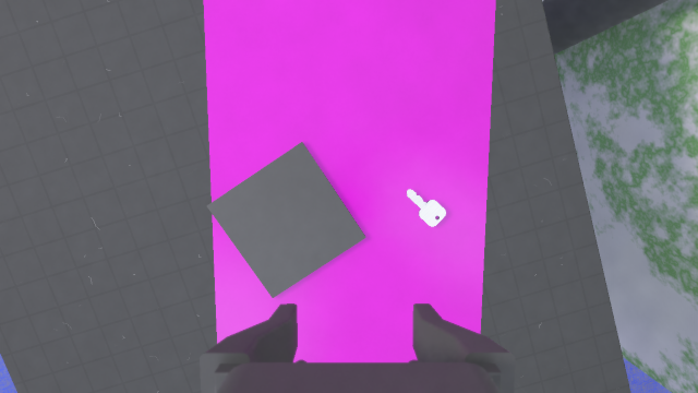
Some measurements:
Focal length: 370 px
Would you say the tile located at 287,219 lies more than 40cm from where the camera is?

no

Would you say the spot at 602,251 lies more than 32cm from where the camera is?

yes

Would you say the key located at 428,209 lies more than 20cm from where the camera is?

yes

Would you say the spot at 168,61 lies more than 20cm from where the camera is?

yes

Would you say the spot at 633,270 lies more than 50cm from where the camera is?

yes

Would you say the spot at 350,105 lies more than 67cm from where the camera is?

no

